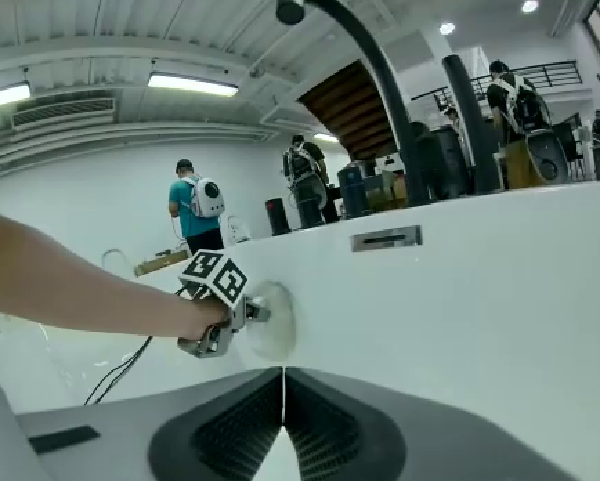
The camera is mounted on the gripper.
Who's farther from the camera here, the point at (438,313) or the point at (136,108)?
Probably the point at (136,108).
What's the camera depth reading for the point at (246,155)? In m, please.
About 3.89m.
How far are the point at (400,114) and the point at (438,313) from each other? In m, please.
It's about 0.28m.
